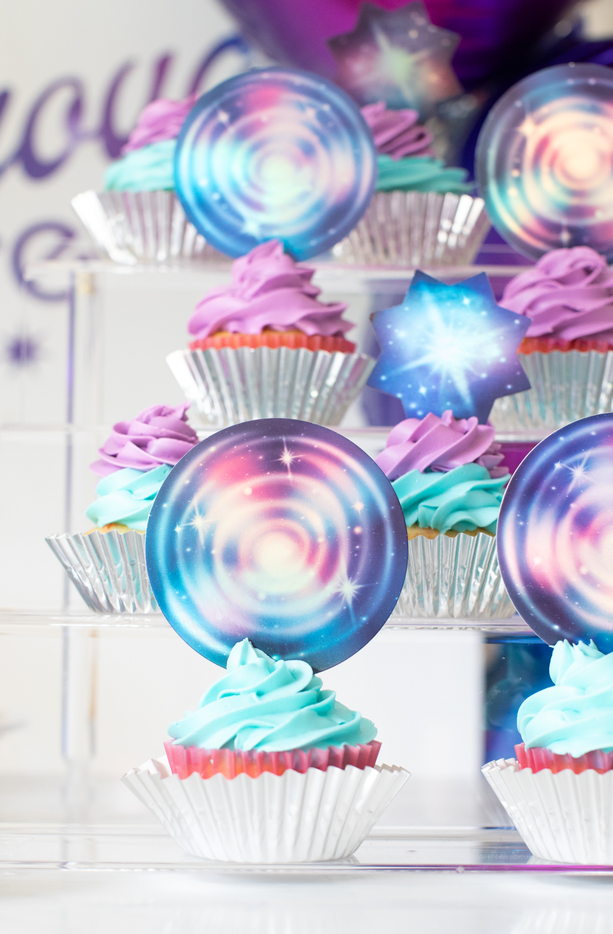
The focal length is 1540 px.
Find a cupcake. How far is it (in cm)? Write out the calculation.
Position in the image: (269, 768)
Edge pixels: (123, 776), (404, 770)
Size in pixels = sqrt((404 - 123)^2 + (776 - 770)^2) = 281 px
Real size: about 8.3 cm
Distance from the camera = focal length * real size / size in pixels = 1540 * 8.3 / 281 = 45.5 cm
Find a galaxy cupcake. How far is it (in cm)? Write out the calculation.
Position in the image: (273, 628)
Edge pixels: (265, 859), (280, 418)
Size in pixels = sqrt((280 - 265)^2 + (859 - 418)^2) = 441 px
Real size: about 13.8 cm
Distance from the camera = focal length * real size / size in pixels = 1540 * 13.8 / 441 = 48.2 cm
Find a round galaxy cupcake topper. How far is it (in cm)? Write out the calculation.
Position in the image: (278, 544)
Edge pixels: (147, 529), (406, 558)
Size in pixels = sqrt((406 - 147)^2 + (558 - 529)^2) = 261 px
Real size: about 8.2 cm
Distance from the camera = focal length * real size / size in pixels = 1540 * 8.2 / 261 = 48.4 cm
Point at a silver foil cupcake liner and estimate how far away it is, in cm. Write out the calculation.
Position in the image: (268, 810)
Edge pixels: (131, 790), (383, 810)
Size in pixels = sqrt((383 - 131)^2 + (810 - 790)^2) = 253 px
Real size: about 7.5 cm
Distance from the camera = focal length * real size / size in pixels = 1540 * 7.5 / 253 = 45.7 cm
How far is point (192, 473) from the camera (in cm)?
48.6
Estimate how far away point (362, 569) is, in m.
0.48
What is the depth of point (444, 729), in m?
0.57
